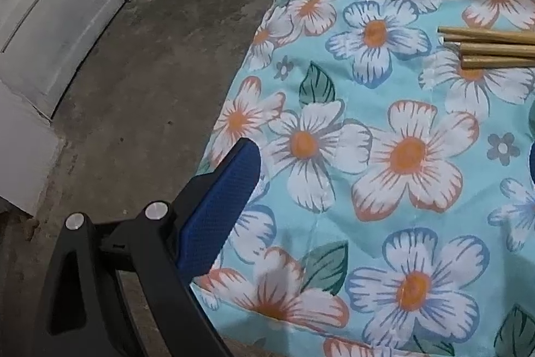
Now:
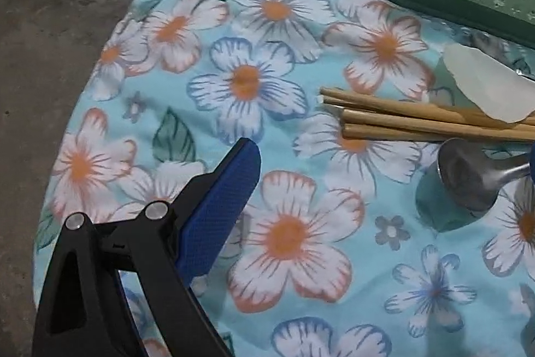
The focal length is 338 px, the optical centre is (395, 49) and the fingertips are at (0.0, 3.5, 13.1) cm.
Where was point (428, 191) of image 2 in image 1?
out of view
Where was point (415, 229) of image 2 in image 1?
[525, 146]
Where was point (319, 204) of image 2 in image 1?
[439, 125]
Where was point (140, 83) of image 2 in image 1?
[287, 49]
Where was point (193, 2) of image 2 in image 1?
out of view
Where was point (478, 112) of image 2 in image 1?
out of view
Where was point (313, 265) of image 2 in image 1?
[429, 179]
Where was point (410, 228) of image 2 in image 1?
[520, 145]
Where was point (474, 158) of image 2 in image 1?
out of view
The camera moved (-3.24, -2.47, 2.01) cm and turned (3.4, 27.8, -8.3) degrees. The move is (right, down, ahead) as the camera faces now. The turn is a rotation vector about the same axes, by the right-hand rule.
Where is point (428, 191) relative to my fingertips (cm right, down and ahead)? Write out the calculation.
In image 1: out of view, so can't triangulate
Depth ≈ 16.6 cm
Right of the camera ≈ 1.8 cm
Down from the camera ≈ 7.5 cm
Offset = (right, down, depth) - fingertips = (1.8, 7.5, 16.6) - (0.0, 3.5, 13.1) = (1.8, 4.0, 3.5) cm
Between the fingers? no
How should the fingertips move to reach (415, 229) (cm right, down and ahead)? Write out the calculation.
In image 1: (525, 146)
Lens distortion: too large to triangulate
Depth ≈ 14.8 cm
Right of the camera ≈ 1.0 cm
Down from the camera ≈ 8.8 cm
Offset = (right, down, depth) - fingertips = (1.0, 8.8, 14.8) - (0.0, 3.5, 13.1) = (1.0, 5.3, 1.7) cm
Between the fingers? no
